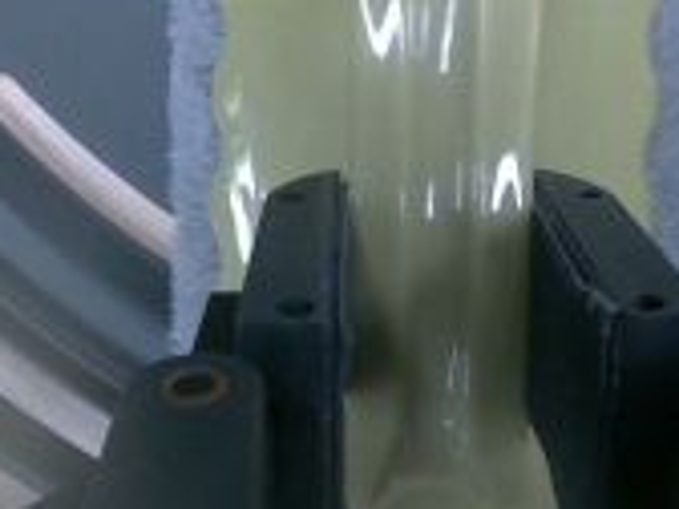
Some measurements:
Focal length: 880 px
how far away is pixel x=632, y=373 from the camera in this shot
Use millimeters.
about 76 mm
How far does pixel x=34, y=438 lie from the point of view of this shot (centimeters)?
about 13.7 cm
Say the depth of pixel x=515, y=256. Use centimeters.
about 9.5 cm
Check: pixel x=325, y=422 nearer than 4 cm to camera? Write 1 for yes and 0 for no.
0
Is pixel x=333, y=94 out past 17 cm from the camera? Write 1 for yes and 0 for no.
0
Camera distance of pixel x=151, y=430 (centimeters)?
about 6.7 cm
